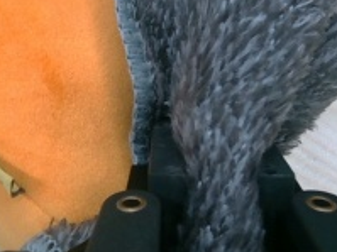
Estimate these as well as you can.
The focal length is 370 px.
- Pick the nearer of the spot at (259, 15) and the orange plush at (17, 72).
- That would be the spot at (259, 15).
- Pick the nearer of the spot at (4, 77) and the spot at (298, 227).
- That would be the spot at (298, 227).
- Pick the nearer of the spot at (324, 2) and the spot at (31, 132).
- That would be the spot at (324, 2).
- Pick the nearer of the spot at (48, 2) and the spot at (241, 141).
- That would be the spot at (241, 141).
- what's the real distance the orange plush at (17, 72) to the spot at (241, 141)
- 3.4 inches
